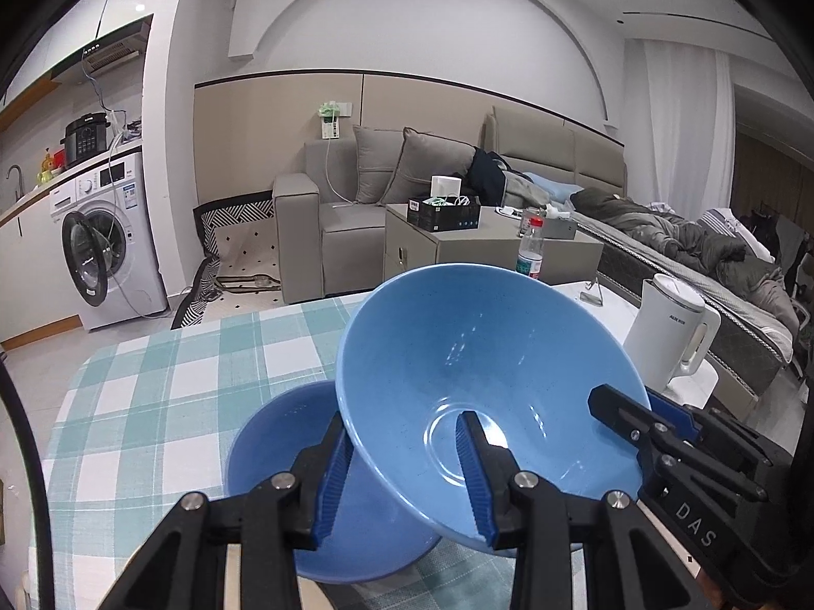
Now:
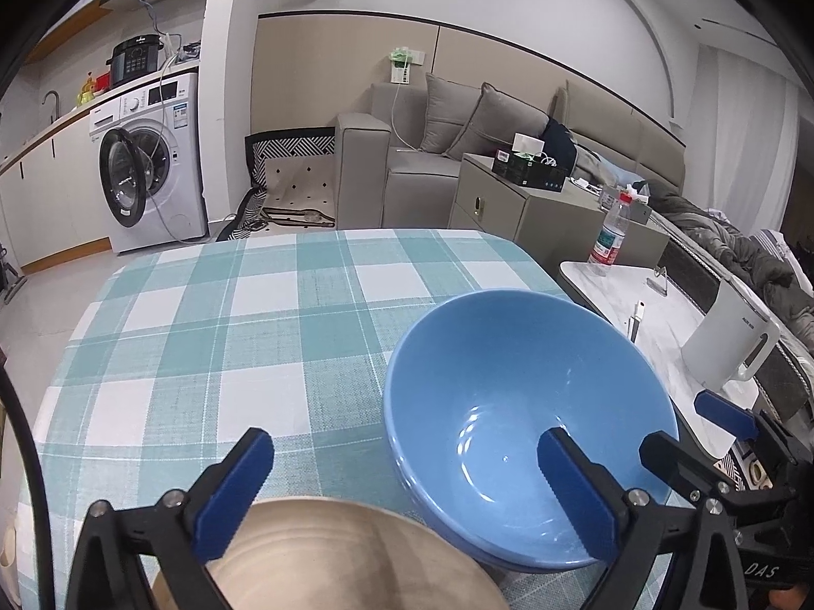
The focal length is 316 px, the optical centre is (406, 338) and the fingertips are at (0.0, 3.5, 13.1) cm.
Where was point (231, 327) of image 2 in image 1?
[171, 408]
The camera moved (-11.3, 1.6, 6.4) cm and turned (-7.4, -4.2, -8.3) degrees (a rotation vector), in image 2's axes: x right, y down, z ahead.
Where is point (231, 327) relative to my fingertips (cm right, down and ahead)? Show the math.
Same point in image 1: (171, 408)
Lens distortion: too large to triangulate
Depth ≈ 28.7 cm
Right of the camera ≈ -17.8 cm
Down from the camera ≈ -1.1 cm
From the fingertips = (right, down, depth) − fingertips = (-17.8, -1.1, 28.7) − (0.0, 3.5, 13.1) = (-17.8, -4.6, 15.6) cm
Would the fingertips close on that exact spot? no
